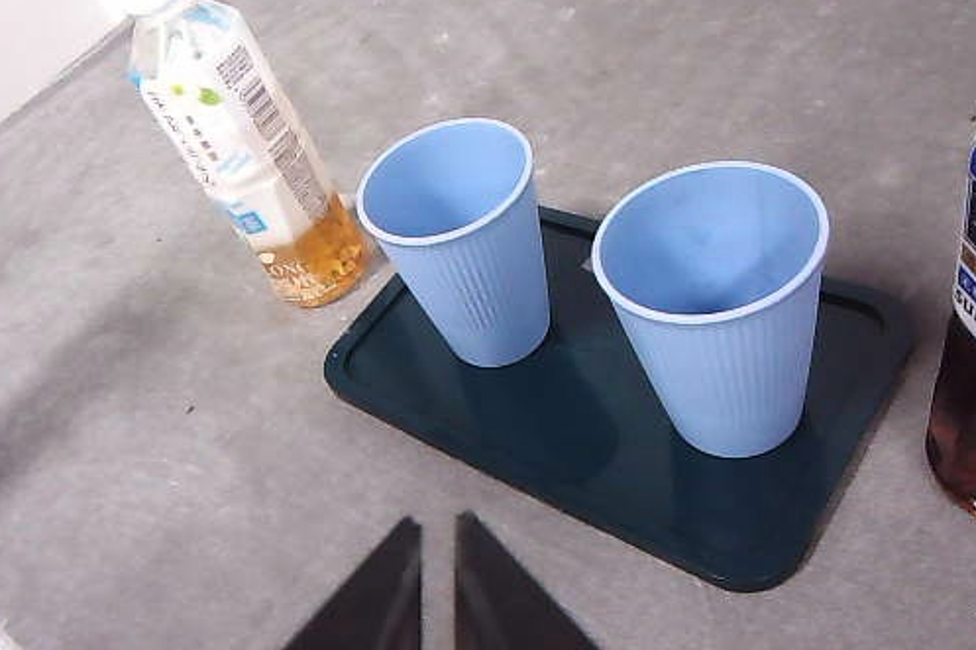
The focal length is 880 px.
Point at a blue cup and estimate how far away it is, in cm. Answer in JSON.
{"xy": [446, 199], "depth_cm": 44.2}
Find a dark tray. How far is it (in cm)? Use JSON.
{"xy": [568, 425], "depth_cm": 42.1}
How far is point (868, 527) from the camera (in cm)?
35.2
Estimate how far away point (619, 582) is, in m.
0.369
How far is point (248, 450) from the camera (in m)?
0.481
